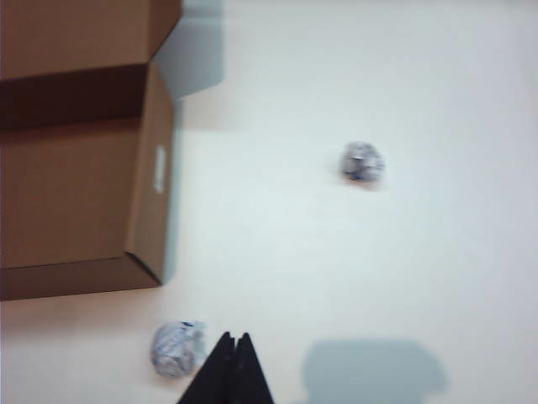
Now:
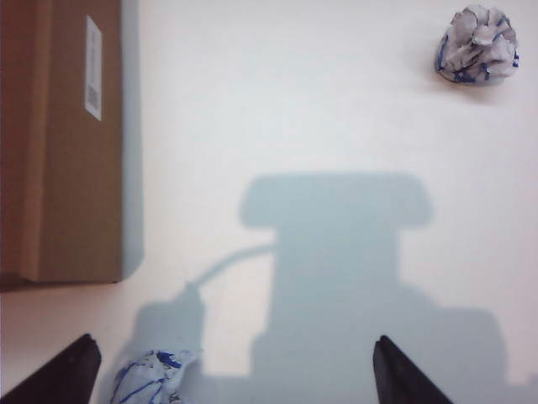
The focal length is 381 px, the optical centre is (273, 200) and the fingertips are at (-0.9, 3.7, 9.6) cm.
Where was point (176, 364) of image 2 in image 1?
[191, 324]
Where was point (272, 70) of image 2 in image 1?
[253, 172]
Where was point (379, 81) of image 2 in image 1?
[311, 178]
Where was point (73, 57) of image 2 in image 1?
[152, 162]
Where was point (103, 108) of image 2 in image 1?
[163, 188]
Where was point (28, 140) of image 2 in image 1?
[132, 195]
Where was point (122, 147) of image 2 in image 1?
[169, 212]
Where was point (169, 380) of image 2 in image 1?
[188, 330]
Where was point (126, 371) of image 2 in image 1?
[164, 326]
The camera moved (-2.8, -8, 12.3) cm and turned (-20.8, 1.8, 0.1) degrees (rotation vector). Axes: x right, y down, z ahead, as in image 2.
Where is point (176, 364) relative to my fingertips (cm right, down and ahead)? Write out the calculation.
In image 1: (191, 324)
Lens distortion: small
With the camera's turn undone = (191, 324) rotated by (20.8, -1.8, -0.1) degrees = (183, 182)
Parallax in y = 182 - 364 = -182 px
Pixels from centre = 182 - 200 = -18 px
Depth = (focal length × move down - pixels from centre × move ahead) / parallax = (381 × (-8) - (-18) × 12.3) / (-182) = (-3048 - (-221.4)) / (-182) = -2826.6 / (-182) = 15.5 cm
Right of the camera = (x - centre x) × depth / focal length = (176 - 273) × 15.5 / 381 = -3.9 cm
Down from the camera = (y - centre y) × depth / focal length = (364 - 200) × 15.5 / 381 = 6.7 cm
Offset = (right, down, depth) - fingertips = (-3.9, 6.7, 15.5) - (-0.9, 3.7, 9.6) = (-3.0, 3.0, 5.9) cm
Between the fingers? no
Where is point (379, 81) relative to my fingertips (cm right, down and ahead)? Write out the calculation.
In image 1: (311, 178)
Lens distortion: small
With the camera's turn undone = (311, 178) rotated by (20.8, -1.8, -0.1) degrees = (302, 30)
Parallax in x = 302 - 379 = -77 px
Pixels from centre = 302 - 273 = 29 px
Depth = (focal length × move right - pixels from centre × move ahead) / parallax = (381 × (-2.8) - 29 × 12.3) / (-77) = (-1066.8 - 356.7) / (-77) = -1423.5 / (-77) = 18.5 cm
Right of the camera = (x - centre x) × depth / focal length = (379 - 273) × 18.5 / 381 = 5.1 cm
Down from the camera = (y - centre y) × depth / focal length = (81 - 200) × 18.5 / 381 = -5.8 cm
Offset = (right, down, depth) - fingertips = (5.1, -5.8, 18.5) - (-0.9, 3.7, 9.6) = (6.0, -9.5, 8.9) cm
Between the fingers? no
